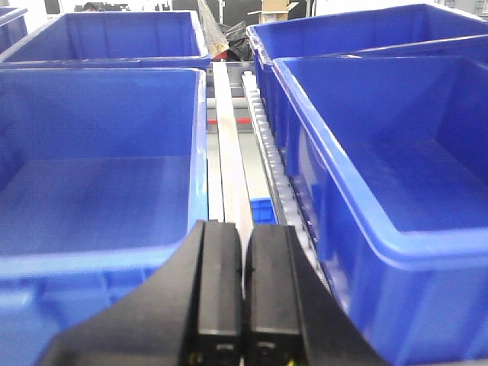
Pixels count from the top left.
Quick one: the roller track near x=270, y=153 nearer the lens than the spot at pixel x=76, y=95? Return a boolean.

False

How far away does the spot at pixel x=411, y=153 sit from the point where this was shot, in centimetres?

69.5 centimetres

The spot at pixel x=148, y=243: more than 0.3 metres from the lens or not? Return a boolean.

True

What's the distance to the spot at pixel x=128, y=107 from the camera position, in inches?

24.3 inches

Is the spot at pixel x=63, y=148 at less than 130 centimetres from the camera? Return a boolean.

True

